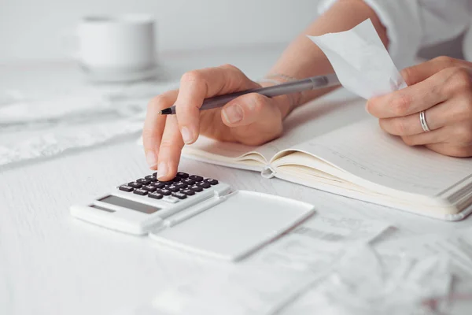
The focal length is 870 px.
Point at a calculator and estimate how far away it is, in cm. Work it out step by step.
Pixel: (195, 214)
Edges: (72, 207), (311, 214)
Size in pixels = sqrt((311 - 72)**2 + (214 - 207)**2) = 239 px
Actual size ~ 14.5 cm
Distance from the camera = focal length * actual size / size in pixels = 870 * 14.5 / 239 = 52.8 cm
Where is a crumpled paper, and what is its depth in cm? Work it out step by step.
Pixel: (361, 61)
Edges: (328, 33), (396, 90)
Size in pixels = sqrt((396 - 328)**2 + (90 - 33)**2) = 89 px
Actual size ~ 6.0 cm
Distance from the camera = focal length * actual size / size in pixels = 870 * 6.0 / 89 = 58.7 cm
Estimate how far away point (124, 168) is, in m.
0.625
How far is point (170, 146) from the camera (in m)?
0.589
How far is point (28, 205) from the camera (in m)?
0.558
